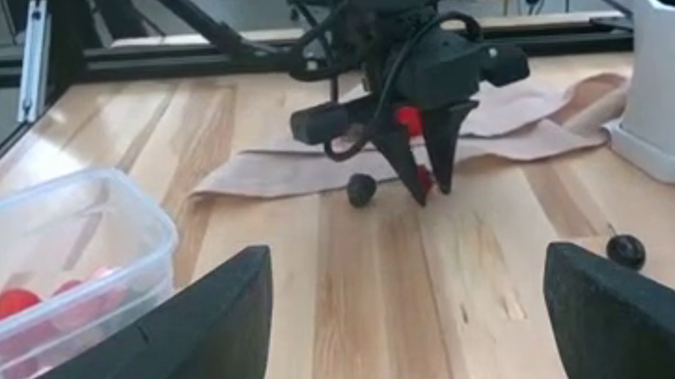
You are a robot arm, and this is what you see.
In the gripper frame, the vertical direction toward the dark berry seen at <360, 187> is down.
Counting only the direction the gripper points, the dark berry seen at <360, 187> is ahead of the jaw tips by 35.6 centimetres.
